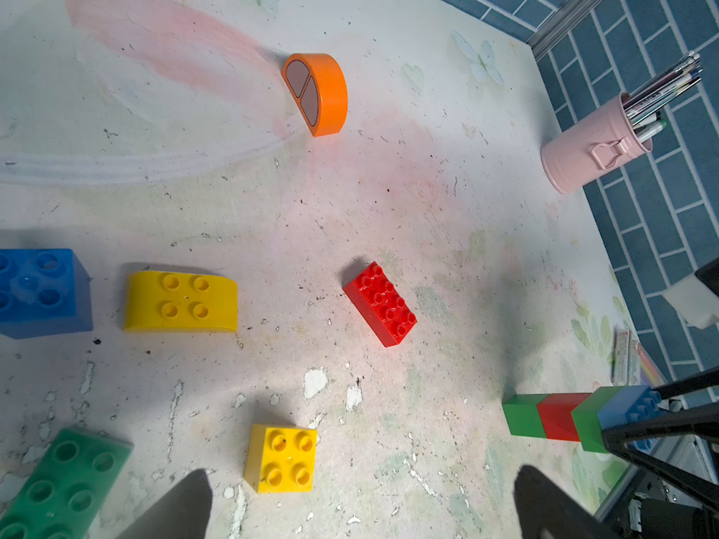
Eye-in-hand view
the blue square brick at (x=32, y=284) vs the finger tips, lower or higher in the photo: higher
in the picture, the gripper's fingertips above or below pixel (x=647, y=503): above
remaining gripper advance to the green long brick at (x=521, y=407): 17.1 cm
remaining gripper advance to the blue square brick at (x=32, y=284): 6.6 cm
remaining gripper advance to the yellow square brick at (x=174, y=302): 10.0 cm
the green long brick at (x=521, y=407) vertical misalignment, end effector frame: down 14.9 cm
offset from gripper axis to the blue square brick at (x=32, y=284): left 15.0 cm / up 2.9 cm
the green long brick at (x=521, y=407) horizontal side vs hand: right
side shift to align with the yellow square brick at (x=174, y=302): left 11.1 cm
